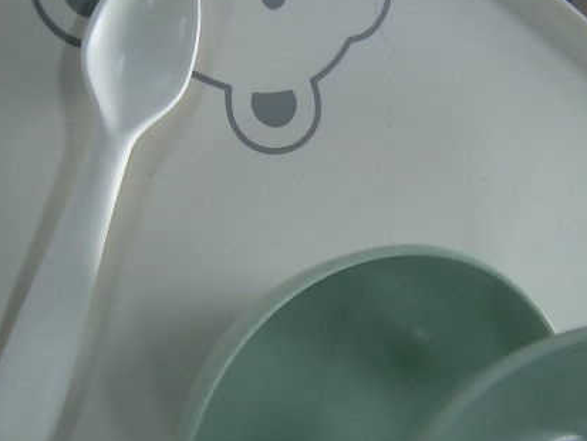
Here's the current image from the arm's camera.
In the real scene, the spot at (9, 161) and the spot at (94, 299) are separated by 49 millimetres, point to point.
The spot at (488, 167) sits 265 millimetres from the camera.
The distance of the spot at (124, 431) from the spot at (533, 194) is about 184 millimetres.
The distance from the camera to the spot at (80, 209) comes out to 202 millimetres.
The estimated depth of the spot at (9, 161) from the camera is 200 millimetres.
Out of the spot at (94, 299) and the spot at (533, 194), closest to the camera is the spot at (94, 299).
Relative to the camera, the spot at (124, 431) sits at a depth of 214 millimetres.
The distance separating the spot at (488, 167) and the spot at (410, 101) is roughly 44 millimetres.
